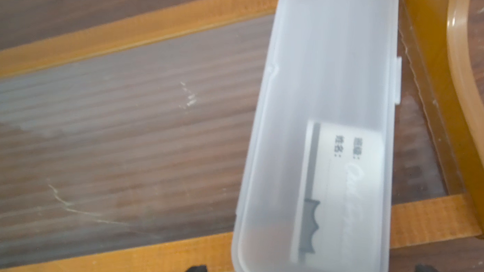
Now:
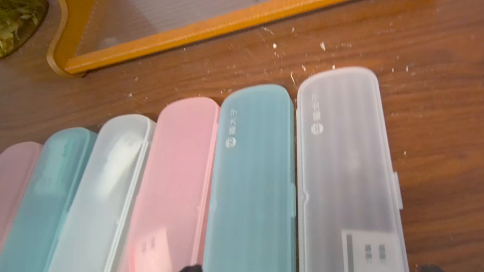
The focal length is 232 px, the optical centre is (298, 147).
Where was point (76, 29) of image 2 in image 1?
out of view
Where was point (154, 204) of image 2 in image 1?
out of view
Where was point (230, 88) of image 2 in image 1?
out of view
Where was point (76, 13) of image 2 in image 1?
out of view
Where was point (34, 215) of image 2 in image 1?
out of view
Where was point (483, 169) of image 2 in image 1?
out of view
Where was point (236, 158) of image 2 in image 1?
out of view
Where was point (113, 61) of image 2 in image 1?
out of view
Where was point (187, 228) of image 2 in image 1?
out of view
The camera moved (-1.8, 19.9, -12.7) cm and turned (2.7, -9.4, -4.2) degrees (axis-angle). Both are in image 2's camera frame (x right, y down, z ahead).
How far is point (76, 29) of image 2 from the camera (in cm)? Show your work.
In image 1: out of view, so can't triangulate
Estimated depth ≈ 35.4 cm
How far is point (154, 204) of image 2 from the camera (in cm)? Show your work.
In image 1: out of view, so can't triangulate
Estimated depth ≈ 22.2 cm
